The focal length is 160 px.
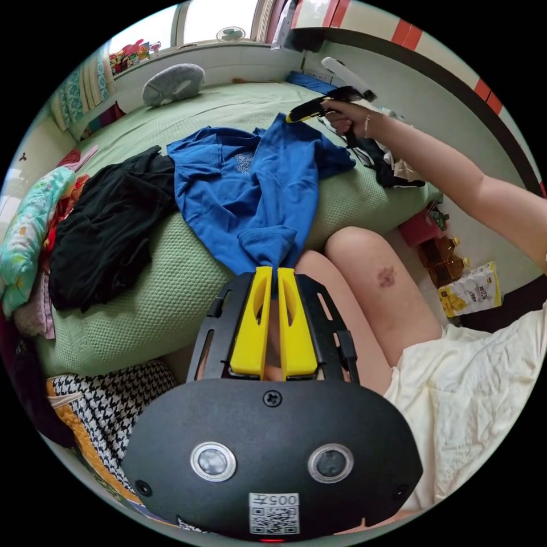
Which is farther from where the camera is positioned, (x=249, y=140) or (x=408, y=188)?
(x=408, y=188)

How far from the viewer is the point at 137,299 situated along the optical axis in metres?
0.23

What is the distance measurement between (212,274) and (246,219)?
128 millimetres

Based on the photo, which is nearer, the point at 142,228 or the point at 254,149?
the point at 142,228

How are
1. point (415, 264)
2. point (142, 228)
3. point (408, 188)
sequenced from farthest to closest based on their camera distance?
point (415, 264) → point (408, 188) → point (142, 228)

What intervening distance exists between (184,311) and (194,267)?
84 mm

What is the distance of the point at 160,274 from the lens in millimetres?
253

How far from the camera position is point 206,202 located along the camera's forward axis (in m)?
0.29

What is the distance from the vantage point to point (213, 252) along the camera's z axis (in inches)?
10.51

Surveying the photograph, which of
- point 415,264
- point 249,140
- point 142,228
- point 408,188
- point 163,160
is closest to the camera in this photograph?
point 142,228

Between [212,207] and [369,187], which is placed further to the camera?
[369,187]

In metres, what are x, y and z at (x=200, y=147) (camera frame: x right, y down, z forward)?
(-0.213, -0.360, 0.331)

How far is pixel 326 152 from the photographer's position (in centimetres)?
33.8

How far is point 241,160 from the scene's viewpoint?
343 mm

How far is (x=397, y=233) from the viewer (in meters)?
1.08

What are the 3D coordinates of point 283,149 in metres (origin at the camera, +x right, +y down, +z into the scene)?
(0.018, -0.333, 0.340)

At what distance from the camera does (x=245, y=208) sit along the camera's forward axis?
0.996 ft

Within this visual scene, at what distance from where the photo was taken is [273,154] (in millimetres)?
337

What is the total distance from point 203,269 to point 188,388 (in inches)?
10.24

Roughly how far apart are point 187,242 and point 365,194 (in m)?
0.47

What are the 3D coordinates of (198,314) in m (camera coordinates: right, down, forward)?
(-0.149, 0.072, 0.275)

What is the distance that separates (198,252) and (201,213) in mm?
79

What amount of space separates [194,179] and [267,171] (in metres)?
0.17
